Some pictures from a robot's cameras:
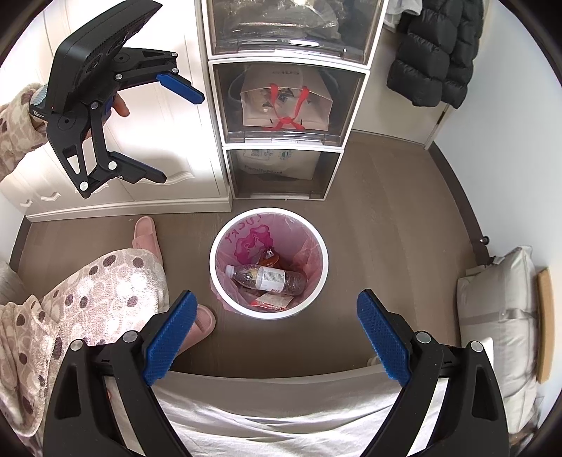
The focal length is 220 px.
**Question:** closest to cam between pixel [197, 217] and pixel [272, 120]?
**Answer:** pixel [272, 120]

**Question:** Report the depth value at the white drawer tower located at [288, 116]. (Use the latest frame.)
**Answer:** ~23.7 inches

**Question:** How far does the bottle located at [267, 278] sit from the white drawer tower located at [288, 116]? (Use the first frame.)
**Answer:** ~19.1 inches

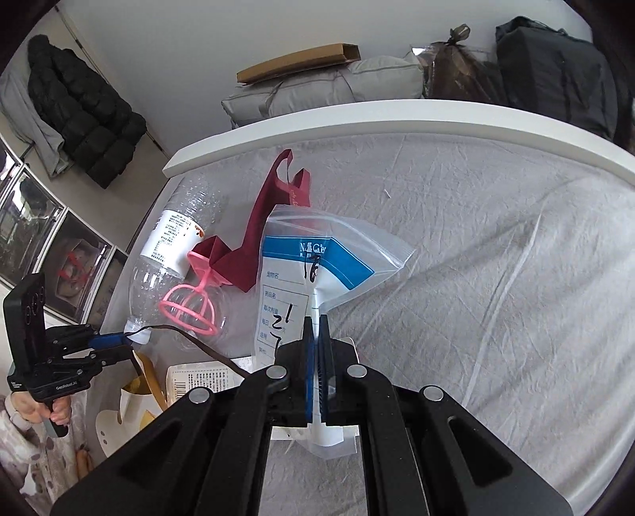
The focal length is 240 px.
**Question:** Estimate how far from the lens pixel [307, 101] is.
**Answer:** ~24.6 inches

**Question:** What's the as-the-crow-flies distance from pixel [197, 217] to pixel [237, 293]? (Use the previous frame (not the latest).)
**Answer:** ~19.0 inches

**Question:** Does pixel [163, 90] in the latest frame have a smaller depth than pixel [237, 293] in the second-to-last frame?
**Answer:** no

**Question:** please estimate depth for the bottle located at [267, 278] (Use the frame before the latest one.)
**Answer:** ~20.9 inches

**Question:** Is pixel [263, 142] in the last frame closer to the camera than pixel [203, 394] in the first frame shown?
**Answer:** no

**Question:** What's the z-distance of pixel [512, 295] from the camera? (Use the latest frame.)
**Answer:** ~5.3 inches

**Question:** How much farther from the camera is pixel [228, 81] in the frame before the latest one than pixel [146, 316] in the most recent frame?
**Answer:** 8.9 inches

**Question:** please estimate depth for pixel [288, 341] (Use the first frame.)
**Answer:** ~25.1 inches

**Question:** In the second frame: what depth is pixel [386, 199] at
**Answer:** ~8.3 inches

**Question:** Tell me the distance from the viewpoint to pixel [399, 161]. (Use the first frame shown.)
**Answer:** ~41.3 inches

